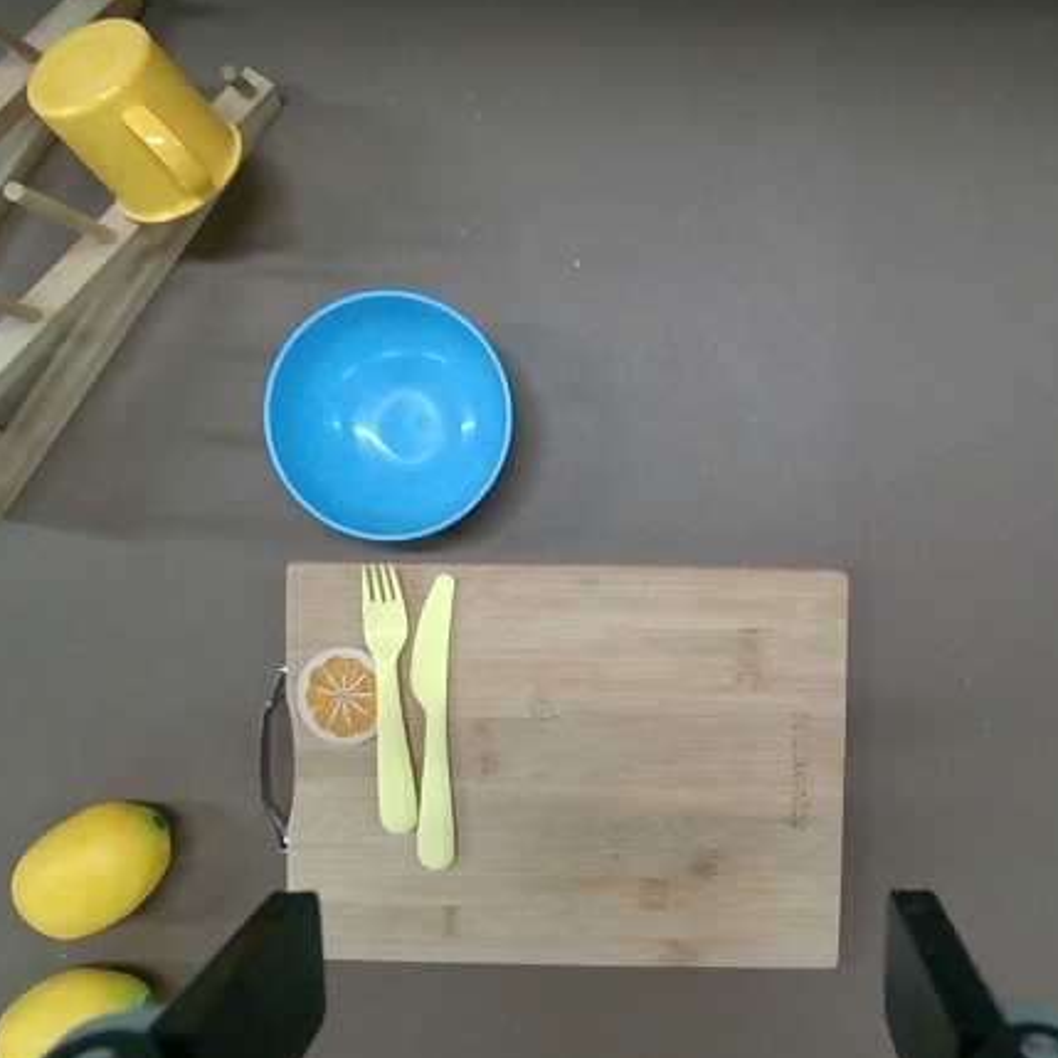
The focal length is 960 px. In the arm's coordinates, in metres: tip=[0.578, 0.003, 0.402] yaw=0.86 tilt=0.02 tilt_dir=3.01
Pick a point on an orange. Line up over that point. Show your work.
Orange: pixel (339, 699)
Going straight down, the gripper lands at: (658, 610)
Error right in the picture ≈ -0.188 m
Error up in the picture ≈ -0.047 m
Picture right, in the arm's axes = (cos(yaw), sin(yaw)) = (cos(0.86), sin(0.86)) = (0.652, 0.758)
Picture up, in the arm's axes = (-sin(yaw), cos(yaw)) = (-0.758, 0.652)
Move = error right × picture right + error up × picture up = -0.188 × (0.652, 0.758) + (-0.047) × (-0.758, 0.652) = (-0.087, -0.173) m
New position = tip + move = (0.578, 0.003) + (-0.087, -0.173) = (0.491, -0.170) m
Distance to move = √((-0.087)² + (-0.173)²) = 0.194 m
Lined up to begin with (within 0.02 m)? 0.194 ≥ 0.02, so no
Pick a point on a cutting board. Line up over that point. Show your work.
Cutting board: pixel (649, 713)
Going straight down, the gripper lands at: (658, 610)
Error right in the picture ≈ -0.007 m
Error up in the picture ≈ -0.060 m
Picture right, in the arm's axes = (cos(yaw), sin(yaw)) = (cos(0.86), sin(0.86)) = (0.652, 0.758)
Picture up, in the arm's axes = (-sin(yaw), cos(yaw)) = (-0.758, 0.652)
Move = error right × picture right + error up × picture up = -0.007 × (0.652, 0.758) + (-0.060) × (-0.758, 0.652) = (0.041, -0.044) m
New position = tip + move = (0.578, 0.003) + (0.041, -0.044) = (0.619, -0.041) m
Distance to move = √(0.041² + (-0.044)²) = 0.060 m
Lined up to begin with (within 0.02 m)? 0.060 ≥ 0.02, so no
